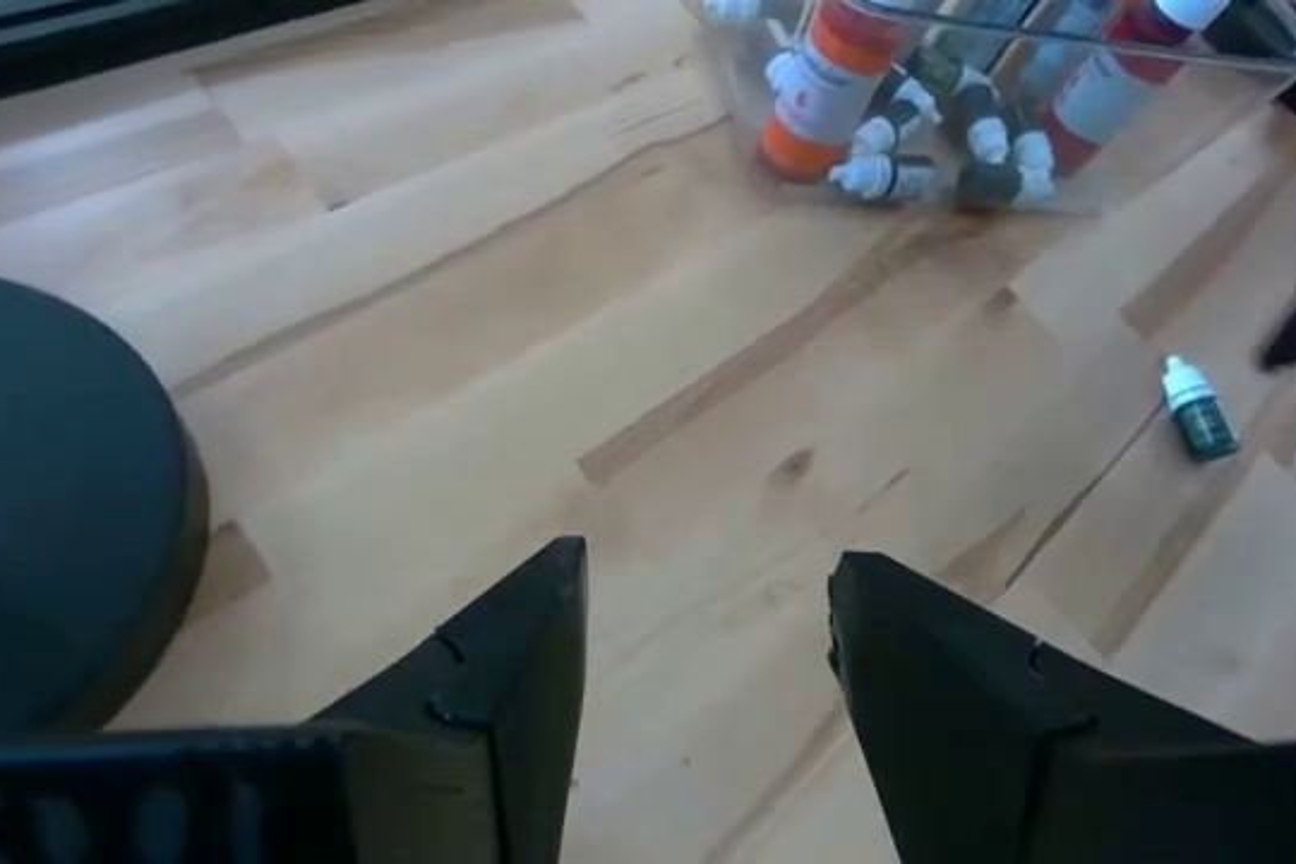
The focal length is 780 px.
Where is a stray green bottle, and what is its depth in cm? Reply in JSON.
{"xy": [1194, 411], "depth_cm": 33.6}
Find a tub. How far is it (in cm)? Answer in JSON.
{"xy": [1074, 181], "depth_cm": 39.0}
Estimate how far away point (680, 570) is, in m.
0.258
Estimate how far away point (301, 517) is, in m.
0.237
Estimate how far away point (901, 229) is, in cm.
35.9
